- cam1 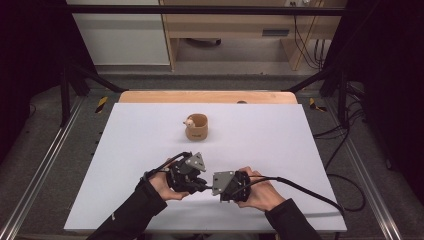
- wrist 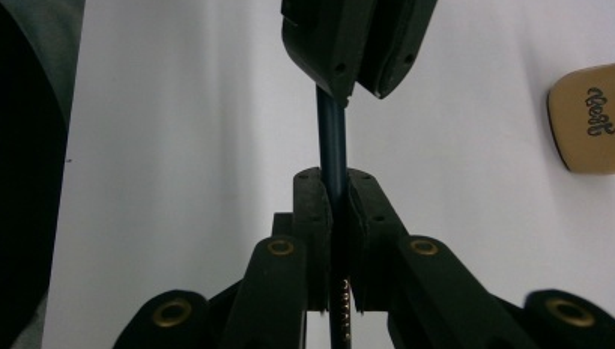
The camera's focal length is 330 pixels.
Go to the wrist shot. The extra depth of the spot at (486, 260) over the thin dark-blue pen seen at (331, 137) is 0.121 m.
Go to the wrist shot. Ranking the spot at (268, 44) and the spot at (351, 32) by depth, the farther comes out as the spot at (268, 44).
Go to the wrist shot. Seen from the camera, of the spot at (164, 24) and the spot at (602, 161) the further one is the spot at (602, 161).
